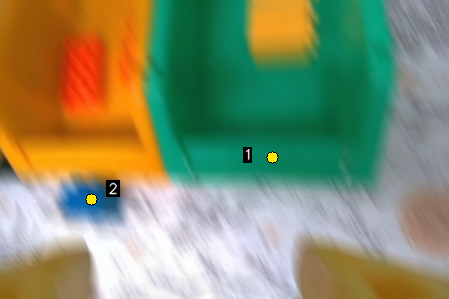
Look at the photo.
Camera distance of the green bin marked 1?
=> Approximately 18.8cm
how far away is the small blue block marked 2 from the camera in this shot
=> Approximately 22.6cm
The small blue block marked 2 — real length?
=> Approximately 4.2cm
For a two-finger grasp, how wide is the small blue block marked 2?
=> Approximately 2.4cm
